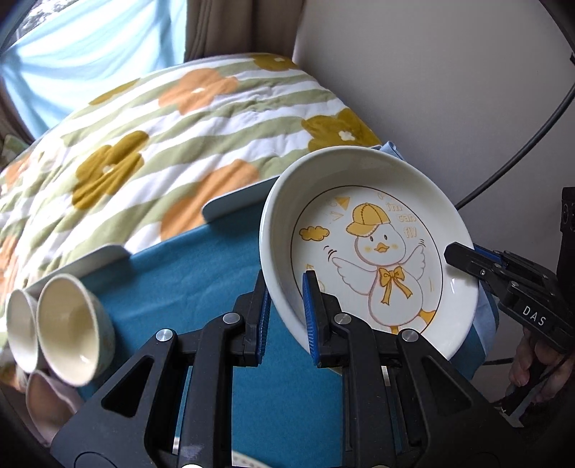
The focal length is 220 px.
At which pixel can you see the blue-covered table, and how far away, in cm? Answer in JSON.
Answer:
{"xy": [201, 266], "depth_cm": 21.5}

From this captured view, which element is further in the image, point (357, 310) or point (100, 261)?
point (100, 261)

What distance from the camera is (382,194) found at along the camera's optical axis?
175 millimetres

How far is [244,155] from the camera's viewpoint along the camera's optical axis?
517 mm

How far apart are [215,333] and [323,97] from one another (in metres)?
0.803

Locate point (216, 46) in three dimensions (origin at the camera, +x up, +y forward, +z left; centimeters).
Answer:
(85.1, 77.2, 34.4)

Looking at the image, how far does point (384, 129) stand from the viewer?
703 millimetres

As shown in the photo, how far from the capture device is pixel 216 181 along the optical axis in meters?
0.472

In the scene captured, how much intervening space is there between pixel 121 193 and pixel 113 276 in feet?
1.037

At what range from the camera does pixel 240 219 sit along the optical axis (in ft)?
0.803

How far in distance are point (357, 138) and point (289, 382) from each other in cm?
62.6

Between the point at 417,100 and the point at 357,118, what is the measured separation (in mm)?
214

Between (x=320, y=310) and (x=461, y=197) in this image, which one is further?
(x=461, y=197)

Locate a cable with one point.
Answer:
[520,151]

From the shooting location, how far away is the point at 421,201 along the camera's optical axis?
0.170 m

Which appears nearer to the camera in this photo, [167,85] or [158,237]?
[158,237]

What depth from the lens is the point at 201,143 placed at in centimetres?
50.3

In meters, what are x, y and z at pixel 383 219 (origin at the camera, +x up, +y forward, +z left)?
(0.003, 0.163, -0.075)

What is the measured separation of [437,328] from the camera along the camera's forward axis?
0.115 meters

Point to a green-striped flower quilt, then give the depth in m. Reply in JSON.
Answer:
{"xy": [161, 137], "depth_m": 0.510}
